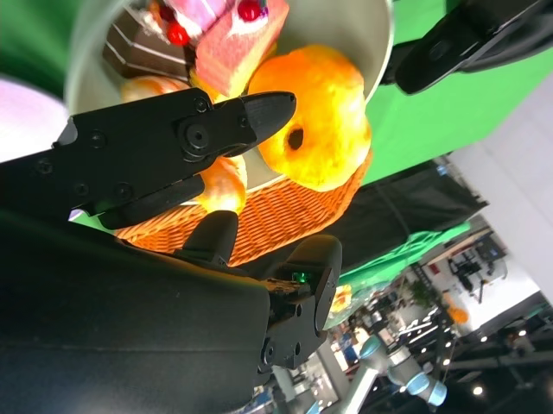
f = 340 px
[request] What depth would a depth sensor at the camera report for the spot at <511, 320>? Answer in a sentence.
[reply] The distance between the lens and the spot at <511, 320> is 513.9 cm.
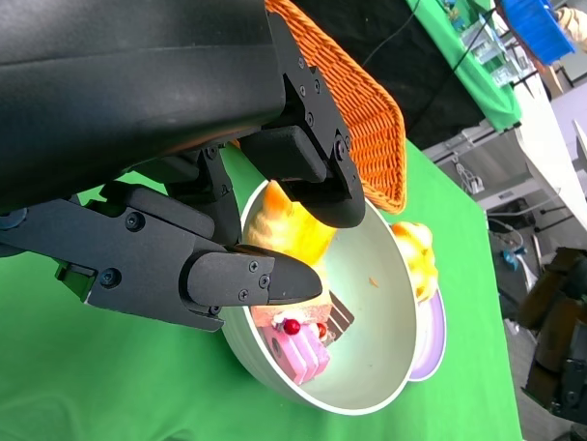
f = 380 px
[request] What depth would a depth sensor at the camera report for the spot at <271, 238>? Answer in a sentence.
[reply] The distance between the lens and the spot at <271, 238> is 28.6 cm.
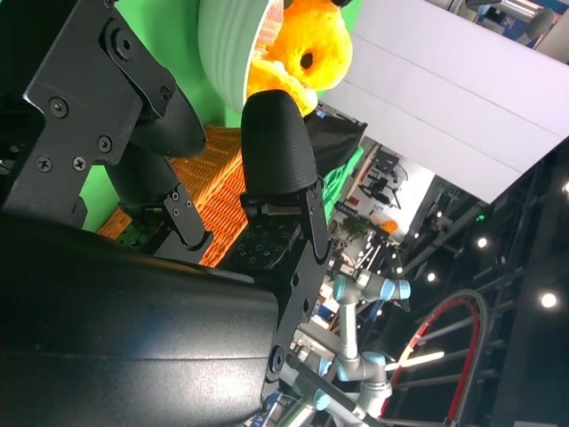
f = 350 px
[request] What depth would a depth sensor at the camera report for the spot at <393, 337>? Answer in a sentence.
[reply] The distance between the lens and the spot at <393, 337> is 589.9 cm.
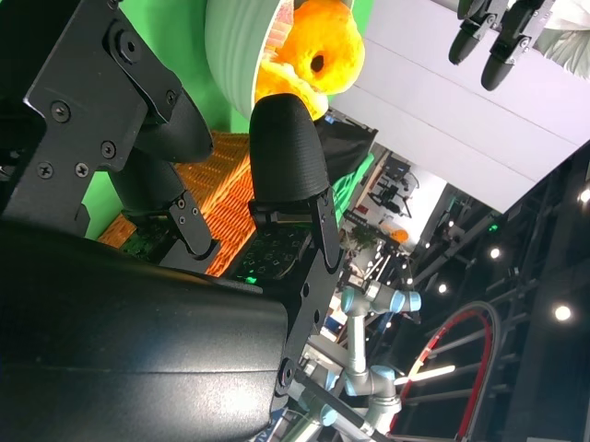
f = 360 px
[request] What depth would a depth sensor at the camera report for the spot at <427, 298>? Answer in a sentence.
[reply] The distance between the lens and the spot at <427, 298> is 616.4 cm.
